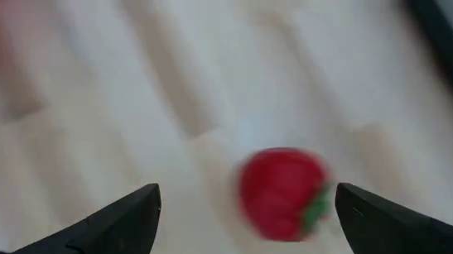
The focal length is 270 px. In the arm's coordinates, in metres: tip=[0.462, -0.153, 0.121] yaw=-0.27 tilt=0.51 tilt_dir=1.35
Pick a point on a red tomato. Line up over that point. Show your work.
Red tomato: at (283, 181)
Spot straight below the gripper: (241, 195)
Gap right in the image: about 0.026 m
Gap up in the image: about 0.008 m
Image right, in the arm's axes = (cos(yaw), sin(yaw)) = (cos(-0.27), sin(-0.27)) = (0.964, -0.267)
Image up, in the arm's axes = (-sin(yaw), cos(yaw)) = (0.267, 0.964)
Move = gap right * image right + gap up * image up = 0.026 * (0.964, -0.267) + 0.008 * (0.267, 0.964) = (0.027, 0.001) m
Goal = tip + move = (0.462, -0.153) + (0.027, 0.001) = (0.489, -0.152) m
Distance to move = sqrt(0.027^2 + 0.001^2) = 0.027 m
Already lined up (within 0.02 m)? 0.027 >= 0.02, so no
